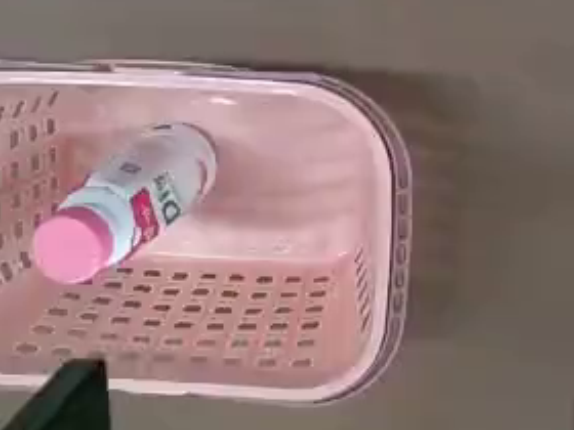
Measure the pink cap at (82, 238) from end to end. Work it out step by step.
True span ≈ 4.1 cm
Opposite edges: (39, 268), (106, 223)
Span in the image = √((106 − 39)² + (268 − 223)²) = 81 px
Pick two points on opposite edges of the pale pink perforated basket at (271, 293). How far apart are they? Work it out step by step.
True span ≈ 19.9 cm
Opposite edges: (140, 392), (157, 67)
Span in the image = √((157 − 140)² + (392 − 67)²) = 325 px
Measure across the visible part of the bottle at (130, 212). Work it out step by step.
True span ≈ 5.3 cm
Opposite edges: (96, 169), (150, 238)
Span in the image = √((150 − 96)² + (238 − 169)²) = 88 px
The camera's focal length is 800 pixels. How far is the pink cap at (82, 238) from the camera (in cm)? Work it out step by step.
Depth = focal length × true span ÷ span in the image = 800 × 4.1 ÷ 81 = 40.5 cm
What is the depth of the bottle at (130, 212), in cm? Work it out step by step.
Depth = focal length × true span ÷ span in the image = 800 × 5.3 ÷ 88 = 48.2 cm
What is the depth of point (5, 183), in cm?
54.5
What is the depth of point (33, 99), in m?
0.56
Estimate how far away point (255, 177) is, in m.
0.62
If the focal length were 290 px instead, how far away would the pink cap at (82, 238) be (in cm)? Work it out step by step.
Depth = focal length × true span ÷ span in the image = 290 × 4.1 ÷ 81 = 14.7 cm
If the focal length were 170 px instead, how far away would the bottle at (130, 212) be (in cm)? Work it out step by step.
Depth = focal length × true span ÷ span in the image = 170 × 5.3 ÷ 88 = 10.2 cm
